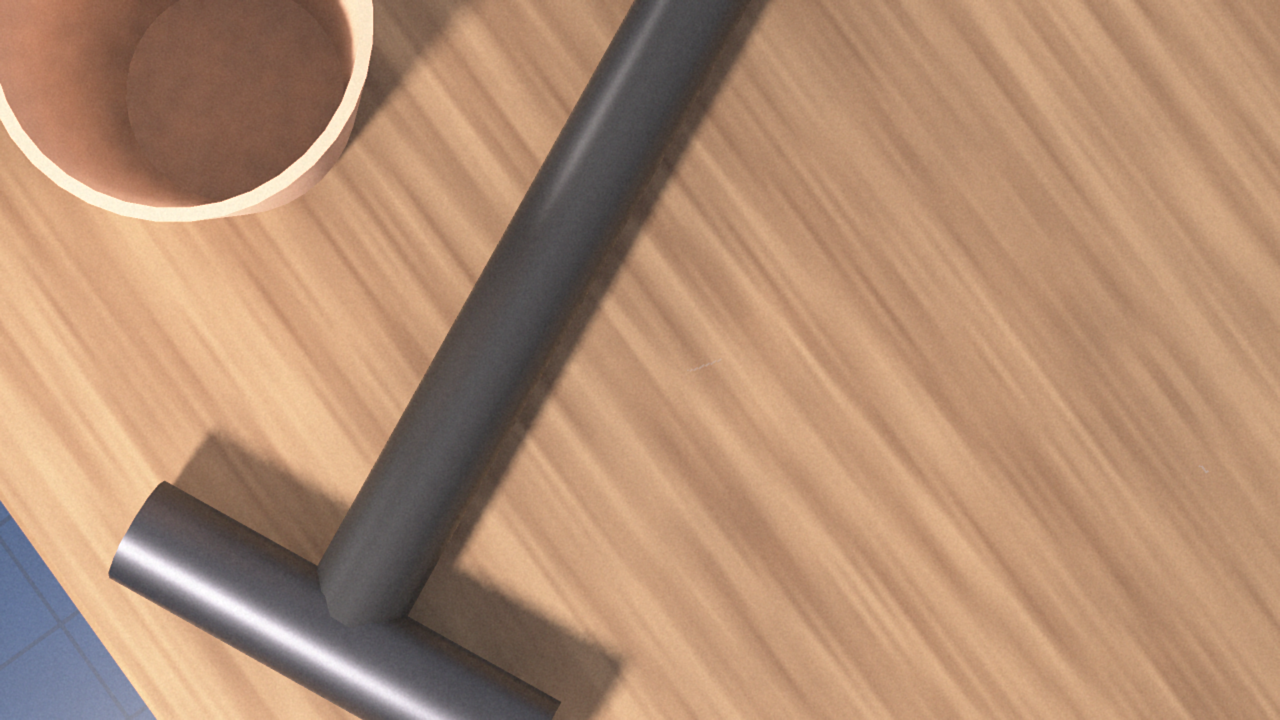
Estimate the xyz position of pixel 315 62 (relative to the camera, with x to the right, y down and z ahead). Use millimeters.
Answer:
(-80, -73, 812)

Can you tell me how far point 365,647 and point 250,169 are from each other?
123mm

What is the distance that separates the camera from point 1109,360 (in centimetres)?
81.1

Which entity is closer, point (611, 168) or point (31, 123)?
point (31, 123)

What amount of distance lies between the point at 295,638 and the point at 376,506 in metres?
0.04

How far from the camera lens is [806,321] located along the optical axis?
0.81m

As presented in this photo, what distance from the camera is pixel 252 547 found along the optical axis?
787 mm

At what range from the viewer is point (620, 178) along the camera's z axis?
79.0 centimetres

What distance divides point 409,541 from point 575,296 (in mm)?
71

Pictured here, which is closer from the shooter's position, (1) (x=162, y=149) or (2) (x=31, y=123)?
(2) (x=31, y=123)

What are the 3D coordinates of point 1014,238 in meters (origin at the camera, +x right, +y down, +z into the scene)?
(0.092, -0.030, 0.813)

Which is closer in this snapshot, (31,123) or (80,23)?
(31,123)

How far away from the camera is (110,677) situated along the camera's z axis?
1650mm

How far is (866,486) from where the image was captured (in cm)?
80.9

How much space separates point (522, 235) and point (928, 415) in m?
0.11

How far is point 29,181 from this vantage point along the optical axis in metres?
0.81

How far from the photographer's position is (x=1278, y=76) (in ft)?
2.67

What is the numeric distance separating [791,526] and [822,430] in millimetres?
25

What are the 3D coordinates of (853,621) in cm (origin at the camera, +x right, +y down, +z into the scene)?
(5.2, 6.4, 80.7)

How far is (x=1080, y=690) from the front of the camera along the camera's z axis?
806 mm

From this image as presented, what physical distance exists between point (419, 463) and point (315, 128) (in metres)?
0.09
